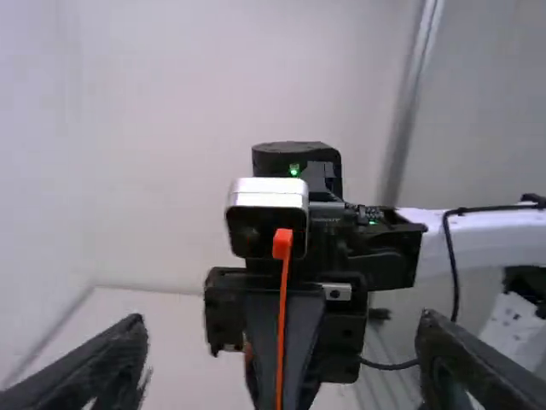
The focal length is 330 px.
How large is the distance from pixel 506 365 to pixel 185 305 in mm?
950

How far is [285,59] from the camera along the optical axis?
80.9 cm

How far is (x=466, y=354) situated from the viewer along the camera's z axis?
0.217ft

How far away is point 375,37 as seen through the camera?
0.803 metres

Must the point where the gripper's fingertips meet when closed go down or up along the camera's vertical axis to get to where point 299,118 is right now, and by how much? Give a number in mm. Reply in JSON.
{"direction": "up", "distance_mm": 264}

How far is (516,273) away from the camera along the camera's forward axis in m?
0.395

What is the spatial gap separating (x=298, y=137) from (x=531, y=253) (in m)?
0.614

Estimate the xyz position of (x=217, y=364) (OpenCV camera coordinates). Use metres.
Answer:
(-0.138, 0.346, 0.735)

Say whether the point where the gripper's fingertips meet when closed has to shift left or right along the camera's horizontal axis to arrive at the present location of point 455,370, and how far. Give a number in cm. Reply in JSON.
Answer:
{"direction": "right", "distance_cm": 3.3}

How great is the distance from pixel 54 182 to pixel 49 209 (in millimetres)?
63

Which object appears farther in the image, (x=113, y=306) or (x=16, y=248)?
(x=113, y=306)

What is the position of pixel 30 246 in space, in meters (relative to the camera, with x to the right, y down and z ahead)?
(-0.520, 0.079, 0.685)

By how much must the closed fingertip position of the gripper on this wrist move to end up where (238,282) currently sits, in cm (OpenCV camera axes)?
(-2.6, 1.1, 10.8)

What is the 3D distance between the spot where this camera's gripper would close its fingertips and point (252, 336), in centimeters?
8.1

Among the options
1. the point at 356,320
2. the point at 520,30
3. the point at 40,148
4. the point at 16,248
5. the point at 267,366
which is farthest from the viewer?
the point at 520,30

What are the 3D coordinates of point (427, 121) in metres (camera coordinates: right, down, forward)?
(0.371, -0.218, 0.833)

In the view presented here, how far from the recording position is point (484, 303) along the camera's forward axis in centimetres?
101.2

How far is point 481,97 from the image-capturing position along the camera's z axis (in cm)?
80.7

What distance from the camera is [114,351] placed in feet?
0.227

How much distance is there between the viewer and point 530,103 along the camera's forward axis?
0.809 meters

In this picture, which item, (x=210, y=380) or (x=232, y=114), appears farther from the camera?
(x=232, y=114)

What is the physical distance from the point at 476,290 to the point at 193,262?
852 millimetres

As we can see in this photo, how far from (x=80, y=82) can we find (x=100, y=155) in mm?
180

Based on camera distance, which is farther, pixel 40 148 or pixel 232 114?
pixel 232 114

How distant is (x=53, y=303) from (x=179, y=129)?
51.3 cm

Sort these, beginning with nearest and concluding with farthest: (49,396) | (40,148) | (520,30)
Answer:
(49,396) → (40,148) → (520,30)

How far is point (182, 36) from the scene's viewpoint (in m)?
0.785
